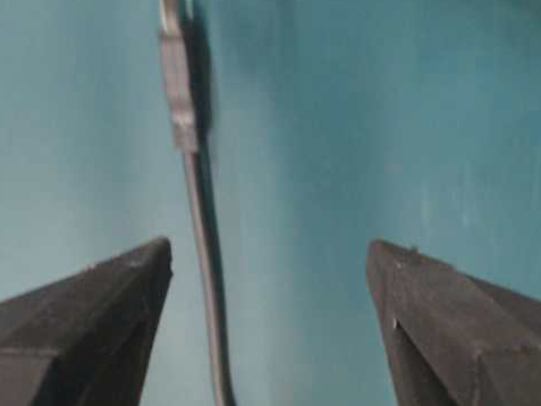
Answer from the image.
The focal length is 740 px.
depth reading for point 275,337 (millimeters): 247
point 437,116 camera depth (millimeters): 220
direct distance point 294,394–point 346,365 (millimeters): 21
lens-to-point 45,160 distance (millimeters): 225
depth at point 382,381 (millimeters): 253
